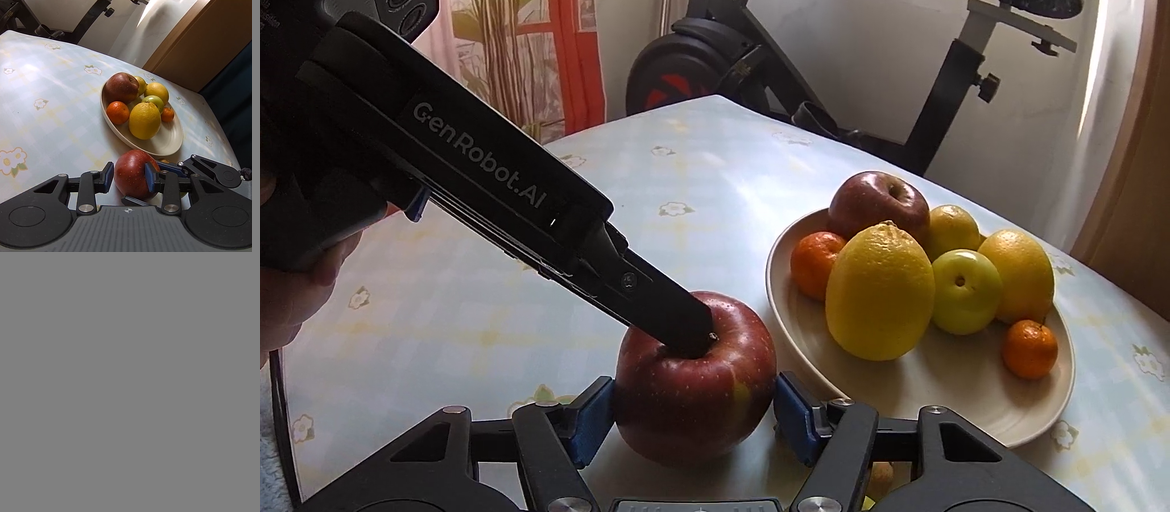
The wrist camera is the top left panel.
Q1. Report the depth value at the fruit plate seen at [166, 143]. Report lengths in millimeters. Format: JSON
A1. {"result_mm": 286}

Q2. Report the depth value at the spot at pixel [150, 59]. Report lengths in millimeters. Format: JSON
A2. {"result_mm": 529}

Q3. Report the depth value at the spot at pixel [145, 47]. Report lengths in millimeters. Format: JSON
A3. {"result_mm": 593}

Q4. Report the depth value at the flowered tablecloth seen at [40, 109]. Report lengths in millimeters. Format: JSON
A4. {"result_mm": 195}

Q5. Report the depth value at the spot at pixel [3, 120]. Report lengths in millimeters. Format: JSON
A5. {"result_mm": 152}

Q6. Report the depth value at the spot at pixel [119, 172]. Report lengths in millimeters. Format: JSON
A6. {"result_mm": 152}

